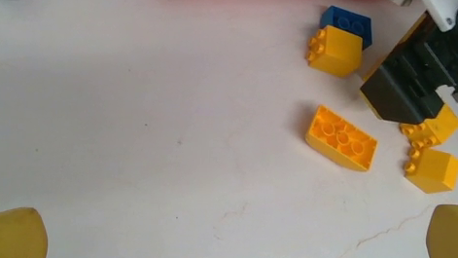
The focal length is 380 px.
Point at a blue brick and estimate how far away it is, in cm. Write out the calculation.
Position in the image: (335, 17)
Opposite edges: (324, 13), (372, 36)
Size in pixels = sqrt((372 - 324)^2 + (36 - 13)^2) = 53 px
True size: about 5.4 cm
Depth = focal length * true size / size in pixels = 380 * 5.4 / 53 = 38.7 cm
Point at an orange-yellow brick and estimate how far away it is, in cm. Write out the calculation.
Position in the image: (341, 142)
Opposite edges: (312, 123), (371, 161)
Size in pixels = sqrt((371 - 312)^2 + (161 - 123)^2) = 70 px
True size: about 6.3 cm
Depth = focal length * true size / size in pixels = 380 * 6.3 / 70 = 34.2 cm
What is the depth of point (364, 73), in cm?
39.3
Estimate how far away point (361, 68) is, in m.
0.39
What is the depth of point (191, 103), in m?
0.32
